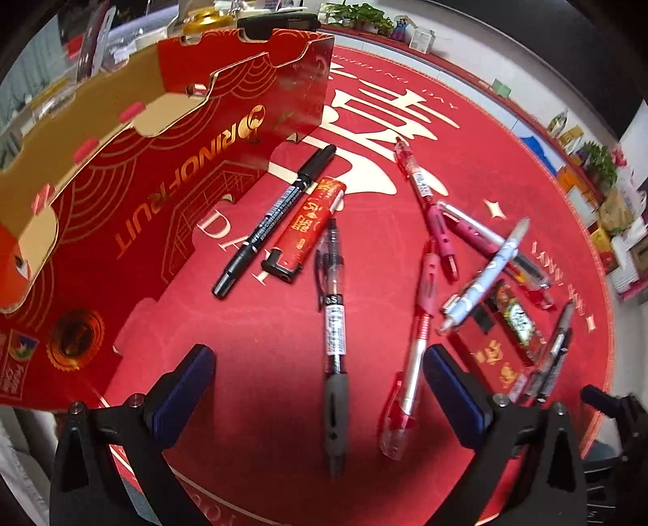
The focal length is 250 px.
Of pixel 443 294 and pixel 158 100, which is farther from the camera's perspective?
pixel 158 100

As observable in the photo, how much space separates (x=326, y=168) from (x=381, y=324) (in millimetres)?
118

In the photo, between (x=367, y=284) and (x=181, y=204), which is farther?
(x=367, y=284)

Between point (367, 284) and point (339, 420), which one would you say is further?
point (367, 284)

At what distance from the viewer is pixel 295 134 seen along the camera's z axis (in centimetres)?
17.1

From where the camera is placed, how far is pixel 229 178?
12.7 centimetres

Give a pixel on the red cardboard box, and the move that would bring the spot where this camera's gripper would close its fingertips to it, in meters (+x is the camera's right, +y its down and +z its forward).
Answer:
(162, 194), offset (-0.066, -0.069, -0.044)

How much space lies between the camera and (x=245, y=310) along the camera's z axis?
123mm

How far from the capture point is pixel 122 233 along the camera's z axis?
2.94 inches

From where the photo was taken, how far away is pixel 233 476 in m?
0.086

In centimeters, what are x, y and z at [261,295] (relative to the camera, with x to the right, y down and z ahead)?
(-2.9, 1.0, 12.7)

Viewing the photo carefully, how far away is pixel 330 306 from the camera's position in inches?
4.68

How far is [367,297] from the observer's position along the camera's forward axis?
5.24 inches

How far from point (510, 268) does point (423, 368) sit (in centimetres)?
11.7

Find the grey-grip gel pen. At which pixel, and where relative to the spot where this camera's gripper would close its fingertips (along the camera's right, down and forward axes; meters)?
(335, 324), offset (0.009, -0.012, -0.016)

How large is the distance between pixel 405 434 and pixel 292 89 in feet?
0.674

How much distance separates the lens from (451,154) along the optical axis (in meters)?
0.210

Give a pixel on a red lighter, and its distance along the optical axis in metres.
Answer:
(308, 231), 0.135 metres

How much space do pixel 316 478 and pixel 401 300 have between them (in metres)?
0.107

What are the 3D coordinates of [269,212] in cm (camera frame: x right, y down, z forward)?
(-2.8, -3.7, 13.8)
